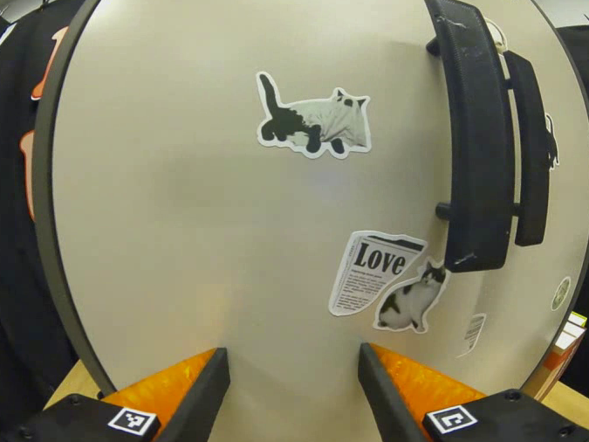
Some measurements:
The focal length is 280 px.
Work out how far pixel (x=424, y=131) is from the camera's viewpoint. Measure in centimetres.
around 12.7 cm
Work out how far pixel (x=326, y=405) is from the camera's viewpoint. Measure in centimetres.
around 16.4 cm
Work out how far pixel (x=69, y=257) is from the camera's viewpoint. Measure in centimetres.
around 12.7 cm
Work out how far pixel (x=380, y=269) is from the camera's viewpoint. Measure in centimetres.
around 14.2 cm
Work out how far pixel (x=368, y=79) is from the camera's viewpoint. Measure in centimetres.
around 11.8 cm
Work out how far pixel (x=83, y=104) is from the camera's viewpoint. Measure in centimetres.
around 10.8 cm
